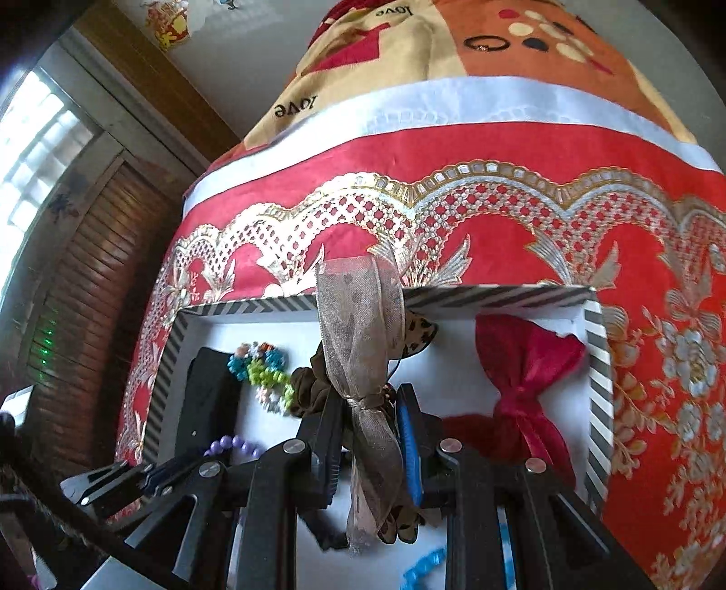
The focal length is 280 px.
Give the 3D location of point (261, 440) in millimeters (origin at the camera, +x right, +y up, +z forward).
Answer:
(-76, -87, 182)

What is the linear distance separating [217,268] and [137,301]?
35.5 centimetres

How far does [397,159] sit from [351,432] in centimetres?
18.6

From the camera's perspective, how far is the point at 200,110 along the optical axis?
440mm

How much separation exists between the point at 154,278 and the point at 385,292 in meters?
0.60

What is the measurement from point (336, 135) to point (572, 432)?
0.28m

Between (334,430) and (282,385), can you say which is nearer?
(334,430)

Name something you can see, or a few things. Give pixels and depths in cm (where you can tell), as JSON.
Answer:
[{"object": "red bow", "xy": [527, 377], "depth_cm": 11.3}, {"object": "orange patterned cloth", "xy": [454, 55]}, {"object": "sheer brown ribbon bow", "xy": [359, 327], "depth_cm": 10.4}, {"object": "wooden shutter door", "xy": [91, 295]}]

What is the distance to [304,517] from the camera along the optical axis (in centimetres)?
13.8

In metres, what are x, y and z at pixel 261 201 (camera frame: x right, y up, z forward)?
(-0.105, 0.122, 0.250)

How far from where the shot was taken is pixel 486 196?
16.1 cm

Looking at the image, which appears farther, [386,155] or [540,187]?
[386,155]

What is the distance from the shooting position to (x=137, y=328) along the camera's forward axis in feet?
1.45

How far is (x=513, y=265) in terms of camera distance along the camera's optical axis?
0.517 ft

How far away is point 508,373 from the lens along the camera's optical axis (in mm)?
123

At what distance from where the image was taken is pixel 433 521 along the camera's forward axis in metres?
0.12

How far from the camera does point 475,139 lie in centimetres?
16.0
